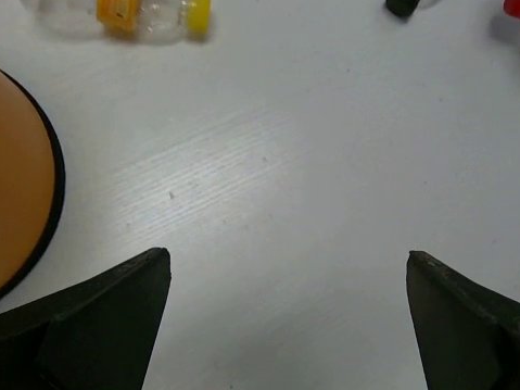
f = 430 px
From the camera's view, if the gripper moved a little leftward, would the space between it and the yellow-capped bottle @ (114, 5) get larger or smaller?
smaller
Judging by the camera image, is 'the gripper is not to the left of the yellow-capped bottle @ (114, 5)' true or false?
true
